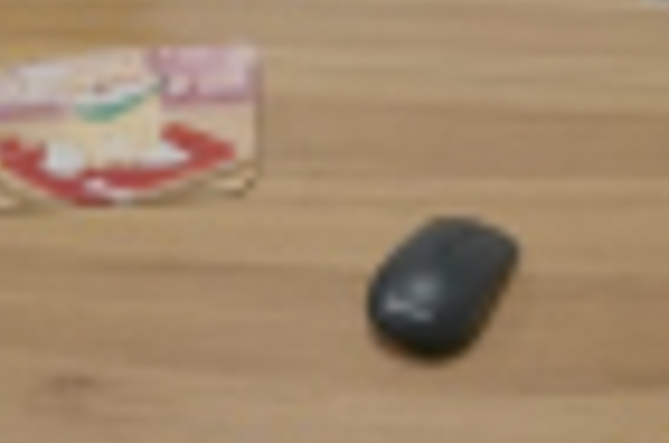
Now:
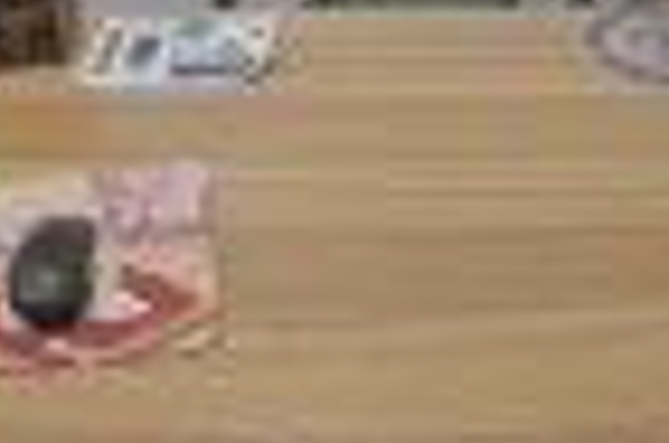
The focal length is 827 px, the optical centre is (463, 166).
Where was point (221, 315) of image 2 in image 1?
[257, 165]
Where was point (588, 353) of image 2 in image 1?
[610, 217]
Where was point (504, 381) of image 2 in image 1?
[524, 234]
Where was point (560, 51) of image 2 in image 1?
out of view
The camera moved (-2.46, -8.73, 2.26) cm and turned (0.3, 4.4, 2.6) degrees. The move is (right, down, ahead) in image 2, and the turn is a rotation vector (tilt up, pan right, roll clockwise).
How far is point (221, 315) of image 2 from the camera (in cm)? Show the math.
Same point in image 1: (257, 165)
Lens distortion: too large to triangulate
Depth by eye ≈ 52.1 cm
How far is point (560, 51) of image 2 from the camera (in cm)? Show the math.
Same point in image 1: out of view, so can't triangulate
Depth by eye ≈ 84.3 cm
